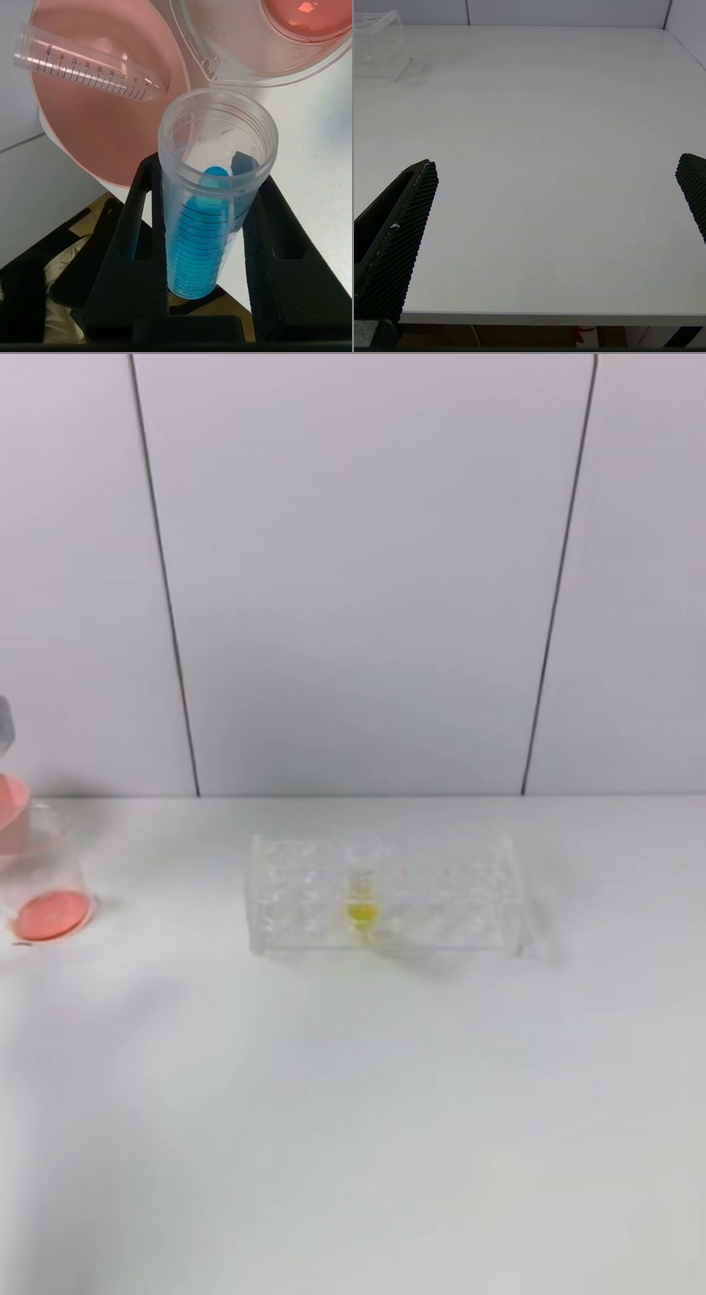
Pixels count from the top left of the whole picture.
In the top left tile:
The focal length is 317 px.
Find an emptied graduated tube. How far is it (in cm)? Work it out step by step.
Pixel: (87, 63)
Edges: (16, 43), (165, 88)
Span in the image = sqrt((165 - 16)^2 + (88 - 43)^2) = 156 px
Physical span ≈ 11.3 cm
Distance = focal length * physical span / span in the image = 317 * 11.3 / 156 = 23.0 cm
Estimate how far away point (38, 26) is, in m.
0.228
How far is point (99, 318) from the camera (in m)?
0.066
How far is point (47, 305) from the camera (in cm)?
88.0
